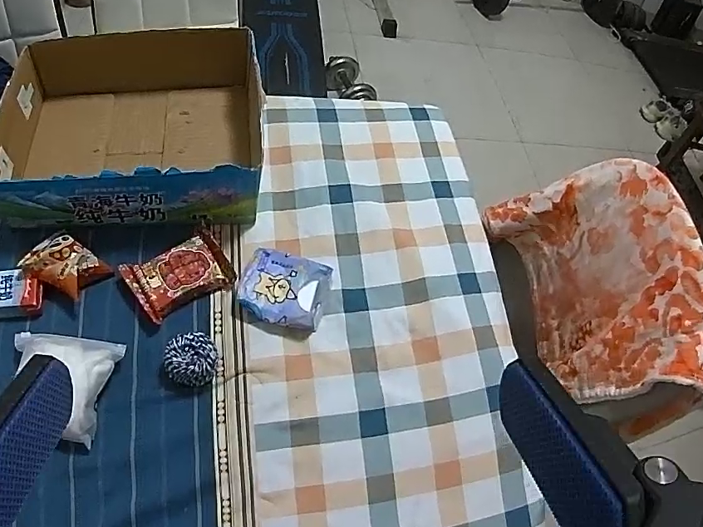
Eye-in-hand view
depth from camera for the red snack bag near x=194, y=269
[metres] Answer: 0.563 metres
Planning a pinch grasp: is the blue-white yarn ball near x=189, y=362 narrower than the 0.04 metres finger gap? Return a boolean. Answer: false
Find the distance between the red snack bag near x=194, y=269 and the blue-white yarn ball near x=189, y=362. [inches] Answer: 4.5 inches
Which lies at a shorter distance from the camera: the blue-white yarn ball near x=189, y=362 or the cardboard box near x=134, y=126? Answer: the blue-white yarn ball
